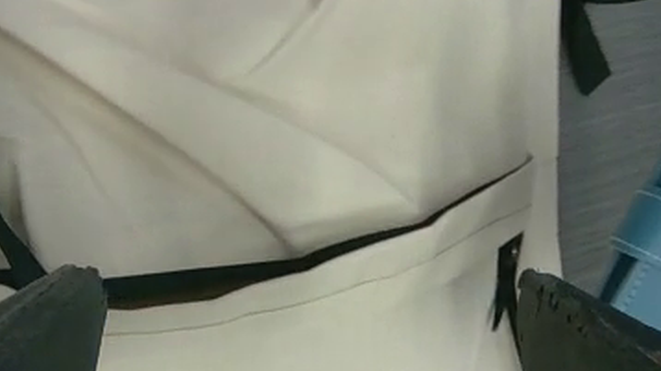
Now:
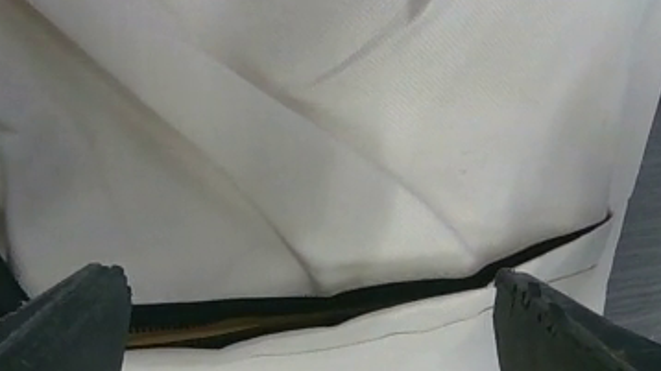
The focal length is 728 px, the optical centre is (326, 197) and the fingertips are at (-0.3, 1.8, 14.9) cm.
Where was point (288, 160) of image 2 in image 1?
[243, 140]
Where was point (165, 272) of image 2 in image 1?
[159, 248]
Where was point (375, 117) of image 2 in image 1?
[306, 96]
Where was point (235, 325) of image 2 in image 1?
[227, 287]
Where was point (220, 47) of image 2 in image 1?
[168, 52]
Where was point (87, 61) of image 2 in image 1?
[68, 78]
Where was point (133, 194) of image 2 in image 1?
[123, 185]
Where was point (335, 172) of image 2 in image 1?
[284, 147]
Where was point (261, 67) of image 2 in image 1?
[204, 64]
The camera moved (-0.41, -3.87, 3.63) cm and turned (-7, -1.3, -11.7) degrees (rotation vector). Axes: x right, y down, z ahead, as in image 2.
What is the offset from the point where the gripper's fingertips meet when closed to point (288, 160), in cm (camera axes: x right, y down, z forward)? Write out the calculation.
Match in image 1: (243, 140)
Lens distortion: small
Without the rotation = (243, 140) rotated by (7, 1.3, 11.7) degrees = (281, 36)
Disparity in y = 36 - 160 = -124 px
Pixels from centre = 36 - 197 = -161 px
Depth = (focal length * move down - pixels from centre * move ahead) / disparity = (728 * (-3.87) - (-161) * 3.63) / (-124) = (-2817.36 - (-584.43)) / (-124) = -2232.93 / (-124) = 18.0 cm
Right of the camera = (x - centre x) * depth / focal length = (288 - 326) * 18.0 / 728 = -0.9 cm
Down from the camera = (y - centre y) * depth / focal length = (160 - 197) * 18.0 / 728 = -0.9 cm
From the fingertips = (right, down, depth) - fingertips = (-0.9, -0.9, 18.0) - (-0.3, 1.8, 14.9) = (-0.6, -2.7, 3.1) cm
Between the fingers? no
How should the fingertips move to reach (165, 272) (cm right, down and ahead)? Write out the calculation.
Match in image 1: (159, 248)
Lens distortion: small
Without the rotation = (159, 248) rotated by (7, 1.3, 11.7) degrees = (178, 126)
Disparity in y = 126 - 272 = -146 px
Pixels from centre = 126 - 197 = -71 px
Depth = (focal length * move down - pixels from centre * move ahead) / disparity = (728 * (-3.87) - (-71) * 3.63) / (-146) = (-2817.36 - (-257.73)) / (-146) = -2559.63 / (-146) = 17.5 cm
Right of the camera = (x - centre x) * depth / focal length = (165 - 326) * 17.5 / 728 = -3.9 cm
Down from the camera = (y - centre y) * depth / focal length = (272 - 197) * 17.5 / 728 = 1.8 cm
From the fingertips = (right, down, depth) - fingertips = (-3.9, 1.8, 17.5) - (-0.3, 1.8, 14.9) = (-3.6, 0.0, 2.6) cm
Between the fingers? no
